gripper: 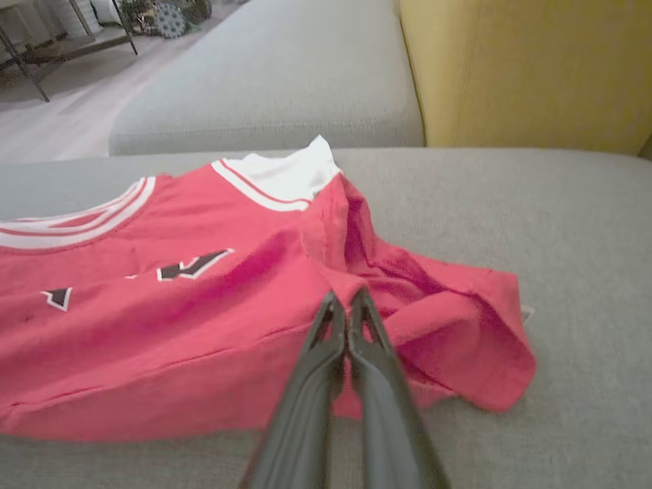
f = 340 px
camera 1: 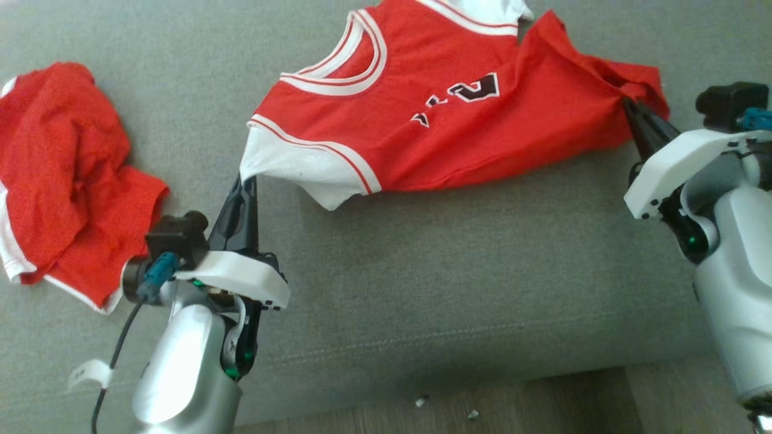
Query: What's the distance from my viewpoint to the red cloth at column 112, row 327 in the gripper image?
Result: Maybe 19.1 cm.
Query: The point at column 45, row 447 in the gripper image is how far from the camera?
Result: Roughly 18.4 cm.
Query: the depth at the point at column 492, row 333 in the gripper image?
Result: It's 16.6 cm away.
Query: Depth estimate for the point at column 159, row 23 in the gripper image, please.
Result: The point at column 159, row 23 in the gripper image sits about 240.9 cm away.
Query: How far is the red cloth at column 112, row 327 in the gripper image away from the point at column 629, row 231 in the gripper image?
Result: Around 37.9 cm.
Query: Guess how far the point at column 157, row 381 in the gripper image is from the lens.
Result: The point at column 157, row 381 in the gripper image sits about 14.9 cm away.
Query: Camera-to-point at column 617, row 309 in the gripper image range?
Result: Roughly 20.6 cm from the viewpoint.
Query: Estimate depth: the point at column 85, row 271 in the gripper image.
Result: Depth: 24.7 cm.
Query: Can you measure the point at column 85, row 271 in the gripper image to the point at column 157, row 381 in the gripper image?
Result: That's roughly 14.5 cm.
